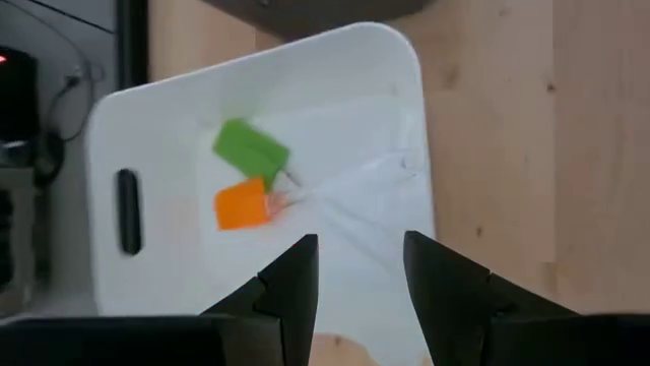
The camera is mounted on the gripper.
Measured from the camera, the green spatula at 250,153 is 10 inches away.
The distance between the lens and the orange spatula at 242,206 is 10 inches.
